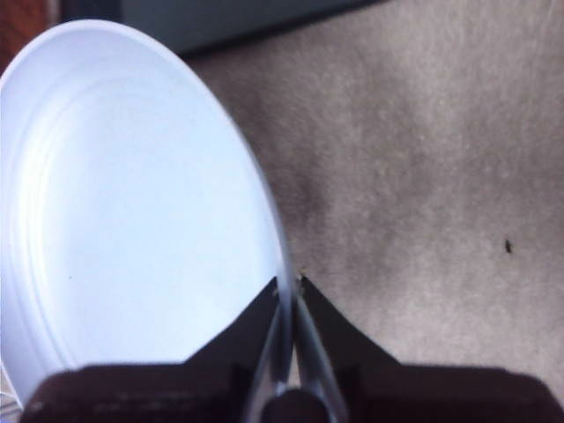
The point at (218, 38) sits 24 cm from the camera.
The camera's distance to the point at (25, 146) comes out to 19 cm.
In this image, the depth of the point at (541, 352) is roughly 17 cm.
